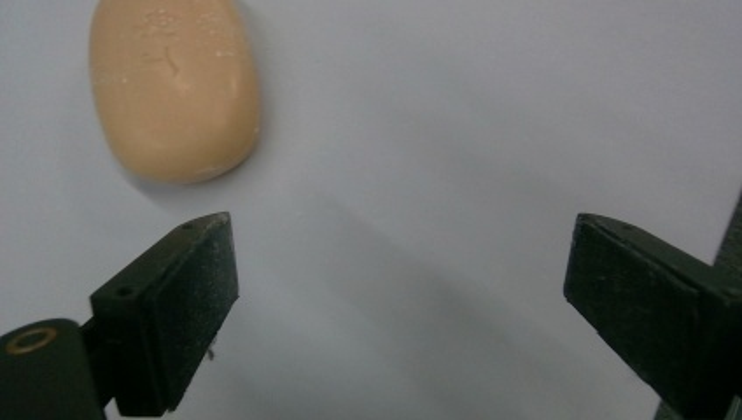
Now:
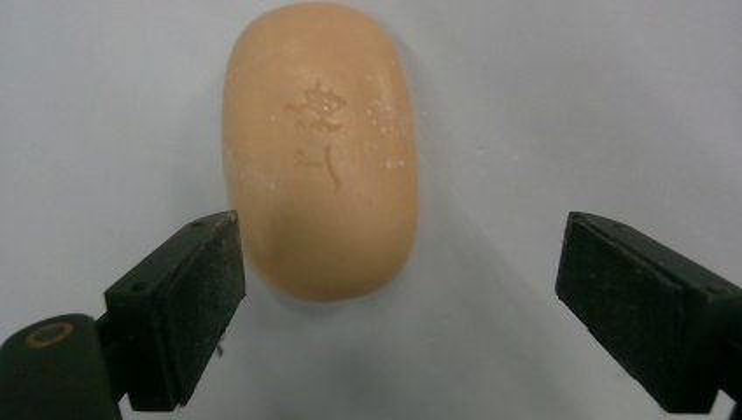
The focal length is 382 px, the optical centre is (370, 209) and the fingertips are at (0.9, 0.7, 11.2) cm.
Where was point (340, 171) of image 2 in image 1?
[177, 61]
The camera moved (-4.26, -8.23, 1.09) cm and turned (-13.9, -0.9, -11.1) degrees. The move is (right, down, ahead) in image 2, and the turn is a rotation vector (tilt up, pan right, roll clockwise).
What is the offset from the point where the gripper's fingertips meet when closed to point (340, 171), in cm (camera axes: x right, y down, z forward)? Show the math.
In image 1: (177, 61)
Lens distortion: small
Corrected for the turn = (177, 61) rotated by (13.9, 0.9, 11.1) degrees = (202, -99)
Disparity in y = -99 − 171 = -270 px
Pixels from centre = -99 − 209 = -308 px
Depth = (focal length × move down − pixels from centre × move ahead) / disparity = (382 × (-8.23) − (-308) × 1.09) / (-270) = (-3143.86 − (-335.72)) / (-270) = -2808.14 / (-270) = 10.4 cm
Right of the camera = (x − centre x) × depth / focal length = (340 − 370) × 10.4 / 382 = -0.8 cm
Down from the camera = (y − centre y) × depth / focal length = (171 − 209) × 10.4 / 382 = -1.0 cm
From the fingertips = (right, down, depth) − fingertips = (-0.8, -1.0, 10.4) − (0.9, 0.7, 11.2) = (-1.7, -1.7, -0.8) cm
Between the fingers? no
